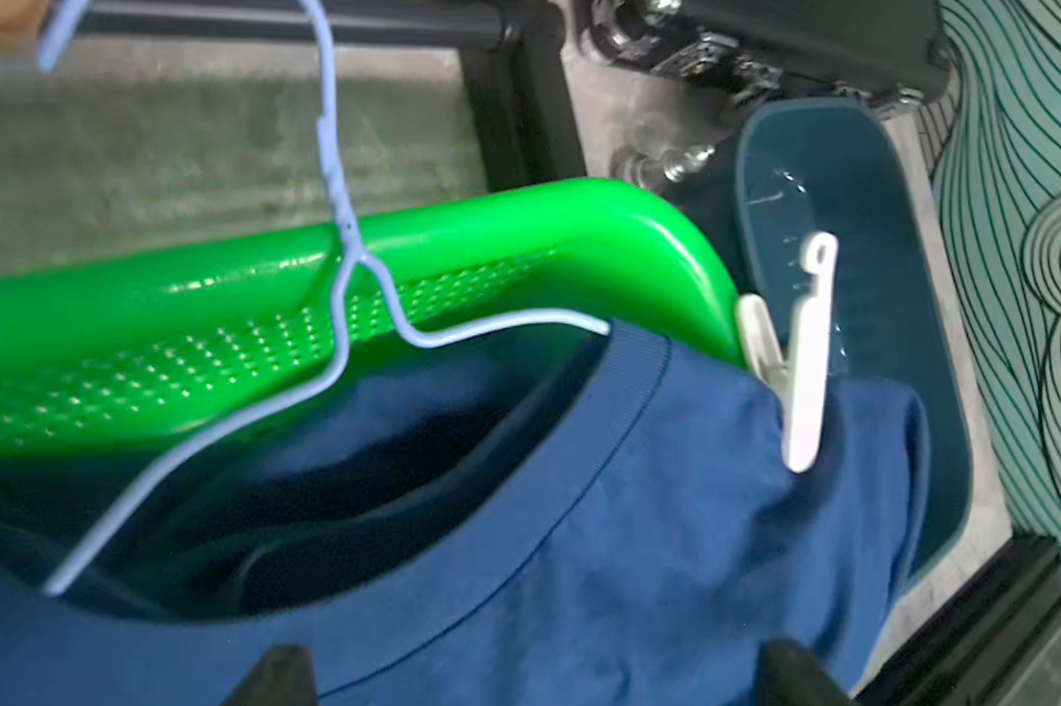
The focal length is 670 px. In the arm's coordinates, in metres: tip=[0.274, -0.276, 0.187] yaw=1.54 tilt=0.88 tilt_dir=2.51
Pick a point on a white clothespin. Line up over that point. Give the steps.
White clothespin: pixel (805, 358)
Going straight down, the gripper lands at: (302, 556)
Error right in the picture: about 0.143 m
Error up in the picture: about 0.054 m
Picture right, in the arm's axes = (cos(yaw), sin(yaw)) = (cos(1.54), sin(1.54)) = (0.031, 1.000)
Picture up, in the arm's axes = (-sin(yaw), cos(yaw)) = (-1.000, 0.031)
Move = error right * picture right + error up * picture up = 0.143 * (0.031, 1.000) + 0.054 * (-1.000, 0.031) = (-0.050, 0.145) m
New position = tip + move = (0.274, -0.276) + (-0.050, 0.145) = (0.224, -0.131) m
Distance to move = sqrt((-0.050)^2 + 0.145^2) = 0.153 m
Lined up before the move (within 0.02 m)? 0.153 >= 0.02, so no
